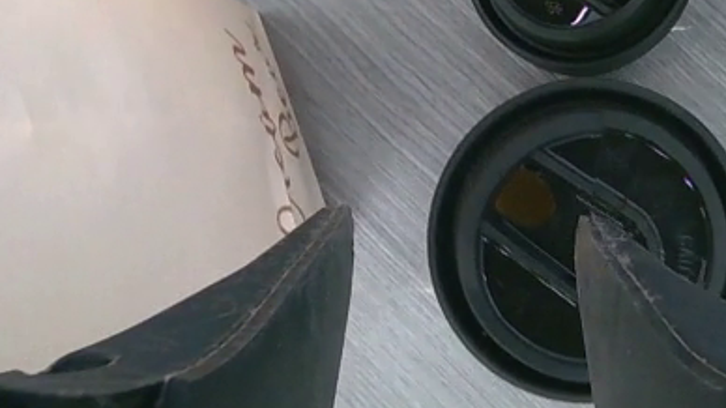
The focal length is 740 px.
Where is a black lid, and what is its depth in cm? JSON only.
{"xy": [573, 148], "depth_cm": 19.0}
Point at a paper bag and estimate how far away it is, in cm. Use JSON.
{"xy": [90, 152], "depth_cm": 16.1}
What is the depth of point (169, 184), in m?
0.189
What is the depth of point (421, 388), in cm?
31.8
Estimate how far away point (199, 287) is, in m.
0.189
